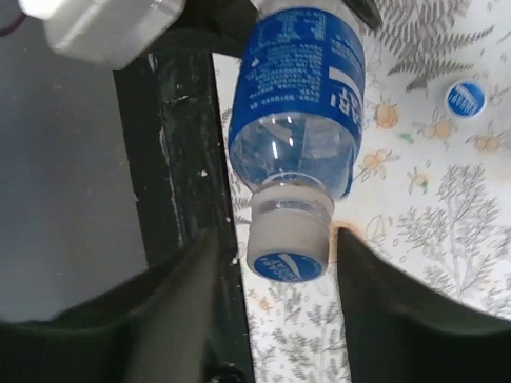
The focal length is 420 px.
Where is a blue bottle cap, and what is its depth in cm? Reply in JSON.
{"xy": [465, 98], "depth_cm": 29.2}
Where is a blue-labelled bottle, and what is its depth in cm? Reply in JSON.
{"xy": [294, 140], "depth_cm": 15.8}
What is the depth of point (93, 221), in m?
0.498
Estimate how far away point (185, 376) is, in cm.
10.2
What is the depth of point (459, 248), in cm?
32.9
